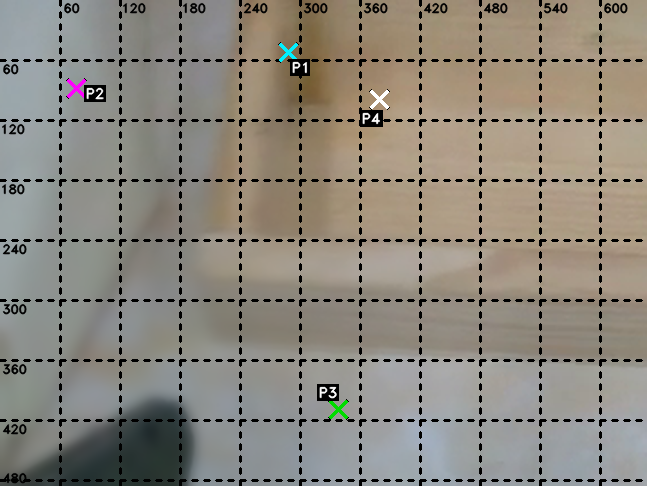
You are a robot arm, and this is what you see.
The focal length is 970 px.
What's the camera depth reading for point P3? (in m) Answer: 0.322m
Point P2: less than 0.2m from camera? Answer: no
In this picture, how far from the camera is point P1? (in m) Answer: 0.339m
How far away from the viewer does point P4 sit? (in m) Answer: 0.375m
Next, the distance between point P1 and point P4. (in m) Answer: 0.050m
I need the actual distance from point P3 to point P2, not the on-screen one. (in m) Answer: 0.137m
